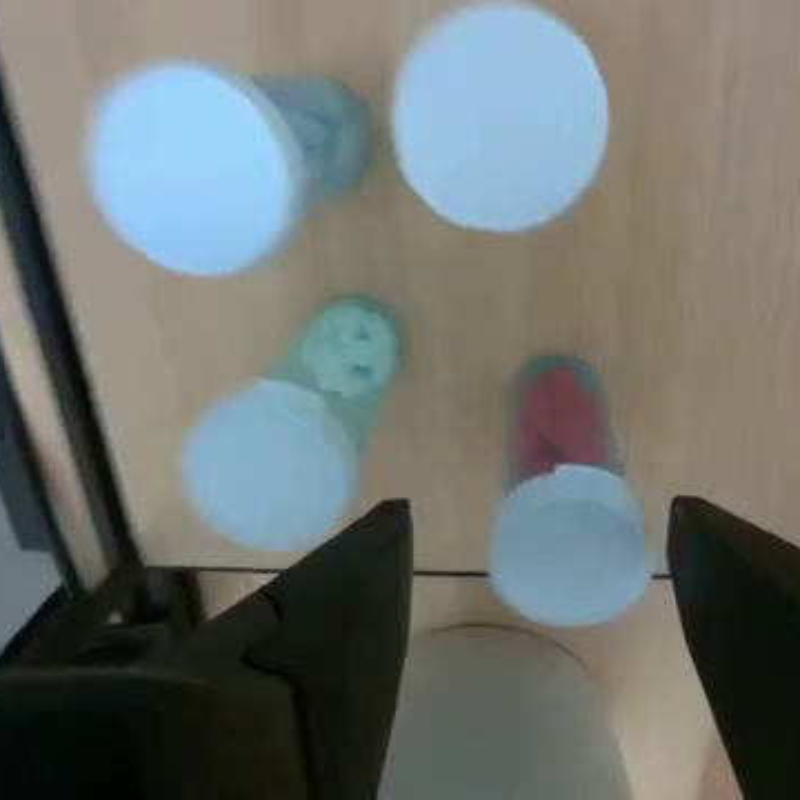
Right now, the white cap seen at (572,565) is 0.010 m from the gripper tips.
